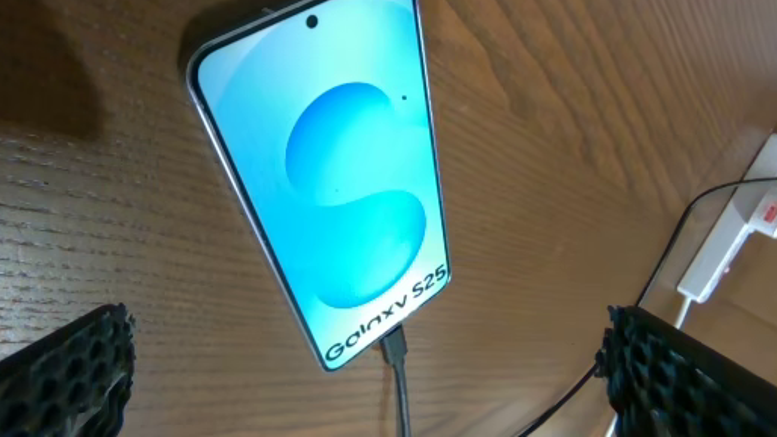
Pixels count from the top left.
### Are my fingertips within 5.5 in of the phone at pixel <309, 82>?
yes

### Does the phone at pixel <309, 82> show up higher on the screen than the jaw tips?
yes

